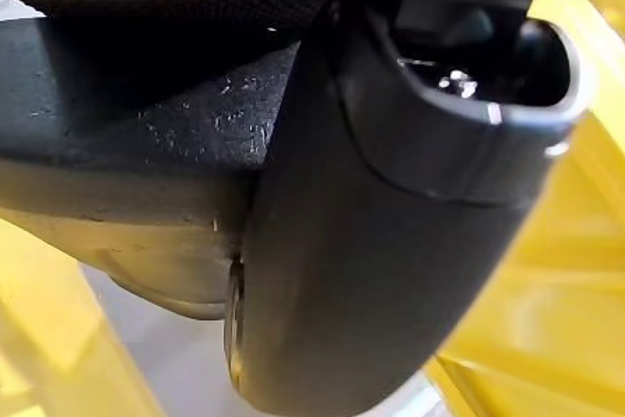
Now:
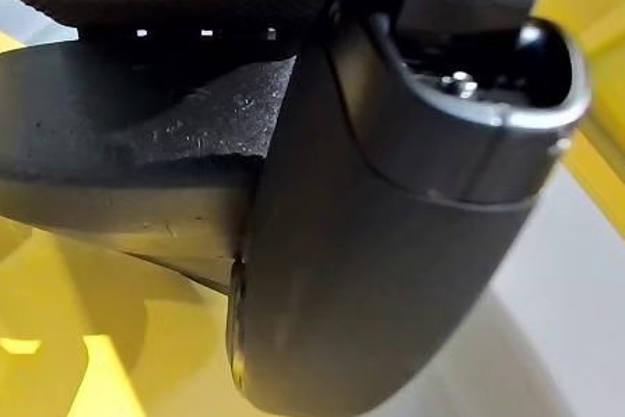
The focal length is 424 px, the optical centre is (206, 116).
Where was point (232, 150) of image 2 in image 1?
moved
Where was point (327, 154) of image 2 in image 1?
on the gripper
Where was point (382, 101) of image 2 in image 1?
on the gripper
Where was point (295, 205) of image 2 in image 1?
on the gripper
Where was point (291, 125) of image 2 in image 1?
on the gripper
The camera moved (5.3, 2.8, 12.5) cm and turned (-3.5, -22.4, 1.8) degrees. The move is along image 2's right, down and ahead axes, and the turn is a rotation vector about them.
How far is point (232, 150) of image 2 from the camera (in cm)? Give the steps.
Same point in image 1: it moved, so can't triangulate
Depth ≈ 8.0 cm
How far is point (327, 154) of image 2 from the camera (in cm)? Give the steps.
Same point in image 1: it moves with the camera, so can't triangulate
Depth ≈ 6.6 cm
